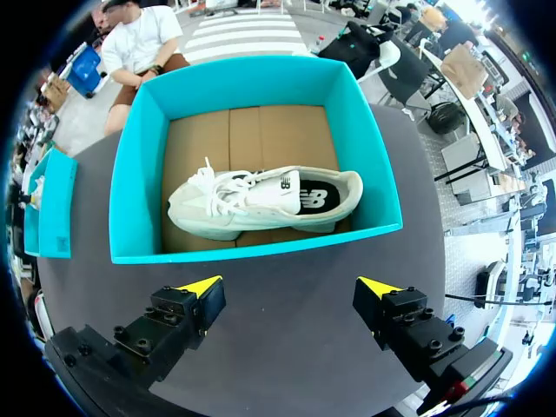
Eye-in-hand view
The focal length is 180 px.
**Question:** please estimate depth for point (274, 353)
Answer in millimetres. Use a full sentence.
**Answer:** Measured from the camera, point (274, 353) is 277mm away.

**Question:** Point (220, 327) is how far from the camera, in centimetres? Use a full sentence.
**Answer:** The camera is separated from point (220, 327) by 27cm.

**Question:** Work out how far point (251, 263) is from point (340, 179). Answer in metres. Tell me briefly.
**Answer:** Straight-line distance, point (251, 263) to point (340, 179): 0.20m.

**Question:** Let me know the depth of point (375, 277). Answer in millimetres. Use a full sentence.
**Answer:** Measured from the camera, point (375, 277) is 328mm away.

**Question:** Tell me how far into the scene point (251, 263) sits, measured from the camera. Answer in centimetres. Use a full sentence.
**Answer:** The distance from the camera to point (251, 263) is 30cm.

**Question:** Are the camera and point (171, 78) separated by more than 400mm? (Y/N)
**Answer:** N

